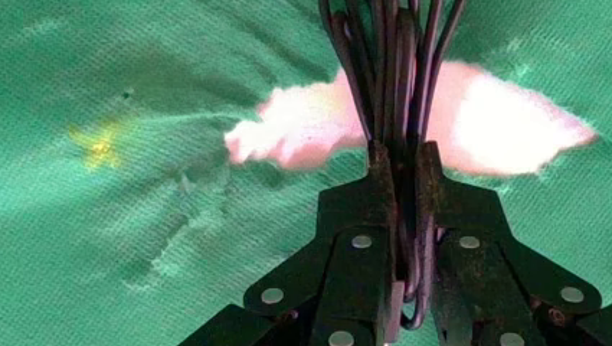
depth reading for the spot at pixel [294, 172]: 180 millimetres
3D dist the spot at pixel [294, 172] to the spot at pixel [340, 178]: 13 millimetres
viewer distance to the spot at pixel [88, 74]: 179 millimetres
the spot at pixel [457, 224] depth (from camera): 121 millimetres
the spot at pixel [52, 13] to the spot at pixel [88, 74] straight line: 19 millimetres
camera range to the spot at pixel [556, 162]: 178 millimetres
distance between the spot at pixel [494, 15] and the spot at pixel [457, 224]: 79 millimetres
